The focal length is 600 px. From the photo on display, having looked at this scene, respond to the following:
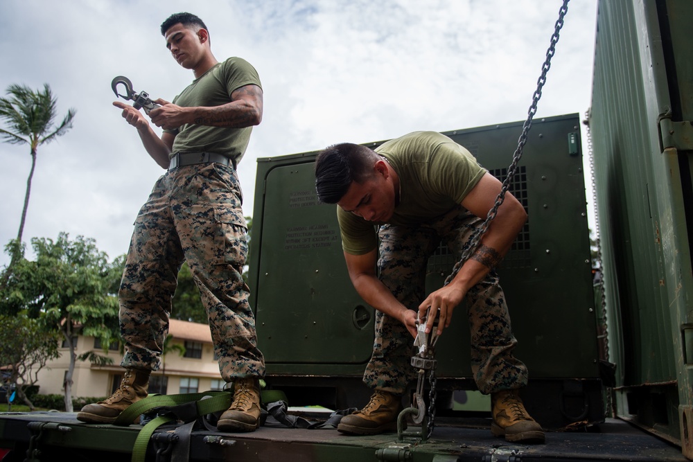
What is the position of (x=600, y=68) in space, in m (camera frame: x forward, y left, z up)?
(3.76, -1.60, 1.02)

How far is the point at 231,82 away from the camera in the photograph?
289 centimetres

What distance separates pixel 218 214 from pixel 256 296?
1.06 m

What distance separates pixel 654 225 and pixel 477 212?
0.62 meters

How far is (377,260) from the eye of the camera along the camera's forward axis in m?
3.19

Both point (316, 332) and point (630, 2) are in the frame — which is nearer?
point (630, 2)

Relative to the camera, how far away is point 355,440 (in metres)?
1.95

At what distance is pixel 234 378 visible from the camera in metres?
2.46

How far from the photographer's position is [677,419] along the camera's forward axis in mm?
2002

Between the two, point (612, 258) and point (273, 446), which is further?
point (612, 258)

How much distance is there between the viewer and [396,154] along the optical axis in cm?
250

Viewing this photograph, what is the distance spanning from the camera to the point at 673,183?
174 centimetres

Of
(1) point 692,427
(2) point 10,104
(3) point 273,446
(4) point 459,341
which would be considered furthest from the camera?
(2) point 10,104

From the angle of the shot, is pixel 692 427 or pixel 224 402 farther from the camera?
pixel 224 402

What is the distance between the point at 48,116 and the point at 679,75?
2652cm

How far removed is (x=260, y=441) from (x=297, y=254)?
1696 mm

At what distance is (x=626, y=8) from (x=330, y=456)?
210 cm

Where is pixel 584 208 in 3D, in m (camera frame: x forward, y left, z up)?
(2.96, -1.18, 0.11)

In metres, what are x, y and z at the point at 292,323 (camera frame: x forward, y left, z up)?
(3.46, 0.31, -0.54)

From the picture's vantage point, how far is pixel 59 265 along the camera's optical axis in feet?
73.2

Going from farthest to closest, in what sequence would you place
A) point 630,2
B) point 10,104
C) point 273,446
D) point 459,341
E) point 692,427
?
point 10,104, point 459,341, point 630,2, point 273,446, point 692,427

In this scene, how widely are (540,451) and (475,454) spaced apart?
19 cm

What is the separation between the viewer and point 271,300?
3562 millimetres
